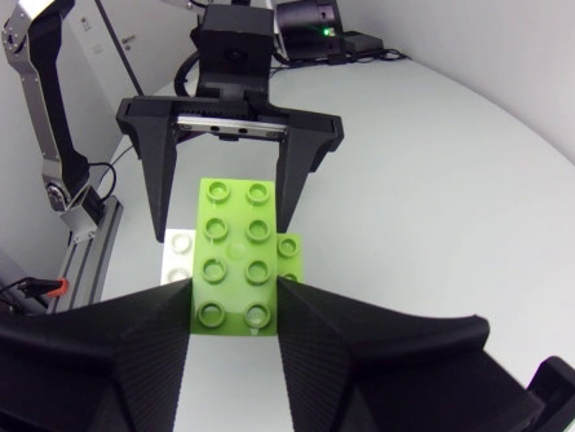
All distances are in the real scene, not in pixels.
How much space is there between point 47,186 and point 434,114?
2.438ft

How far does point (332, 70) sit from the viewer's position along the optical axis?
83.9cm

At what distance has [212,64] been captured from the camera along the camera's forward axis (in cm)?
16.6

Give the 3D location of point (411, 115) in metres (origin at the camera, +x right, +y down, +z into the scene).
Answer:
(0.266, -0.203, 0.554)

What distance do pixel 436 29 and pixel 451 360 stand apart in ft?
2.857

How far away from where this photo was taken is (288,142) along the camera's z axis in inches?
7.02

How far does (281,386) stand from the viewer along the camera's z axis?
25.4 centimetres

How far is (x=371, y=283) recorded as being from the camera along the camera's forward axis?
31.8 centimetres

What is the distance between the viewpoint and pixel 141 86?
2374 mm

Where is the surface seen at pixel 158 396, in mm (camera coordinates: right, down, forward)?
(-30, 45, 57)

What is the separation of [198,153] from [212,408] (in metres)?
0.519

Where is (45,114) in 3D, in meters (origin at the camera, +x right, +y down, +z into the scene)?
(-0.337, -0.146, 0.295)

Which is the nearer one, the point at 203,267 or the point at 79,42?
the point at 203,267

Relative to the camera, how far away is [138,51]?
2162 mm

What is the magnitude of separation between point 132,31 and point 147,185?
2.816 m

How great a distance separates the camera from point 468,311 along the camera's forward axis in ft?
0.863

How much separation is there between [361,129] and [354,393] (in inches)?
22.16

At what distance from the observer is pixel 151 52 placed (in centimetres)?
222.6

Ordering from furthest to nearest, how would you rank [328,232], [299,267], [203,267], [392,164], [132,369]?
[392,164] → [328,232] → [299,267] → [203,267] → [132,369]

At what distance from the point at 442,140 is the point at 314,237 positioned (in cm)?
31.5

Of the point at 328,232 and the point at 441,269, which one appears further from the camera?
the point at 328,232

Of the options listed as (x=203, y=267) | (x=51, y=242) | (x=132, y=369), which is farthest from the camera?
(x=51, y=242)

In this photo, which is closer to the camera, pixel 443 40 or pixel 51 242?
pixel 443 40
